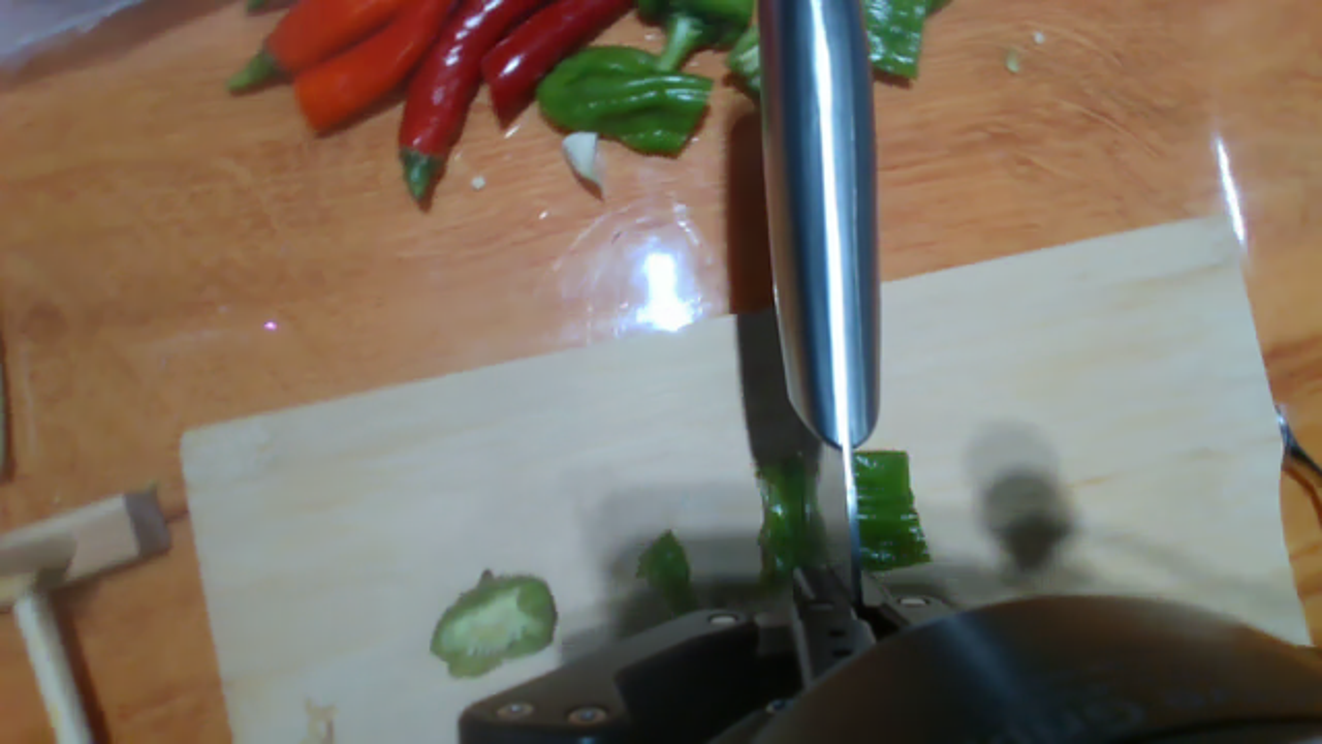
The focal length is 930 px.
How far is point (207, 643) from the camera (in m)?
0.296
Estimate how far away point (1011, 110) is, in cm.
31.5
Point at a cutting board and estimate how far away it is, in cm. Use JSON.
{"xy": [1077, 379], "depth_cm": 29.3}
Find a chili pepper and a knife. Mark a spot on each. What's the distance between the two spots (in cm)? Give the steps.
Chili pepper: at (608, 94), depth ~ 29.7 cm
Knife: at (819, 156), depth ~ 18.6 cm
Offset across the image ~ 6.8 cm
Depth offset = 29.7 - 18.6 = 11.1 cm
Distance = sqrt(offset across the image**2 + depth offset**2) = sqrt(6.8**2 + 11.1**2) = 13.0 cm
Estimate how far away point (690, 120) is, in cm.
30.1
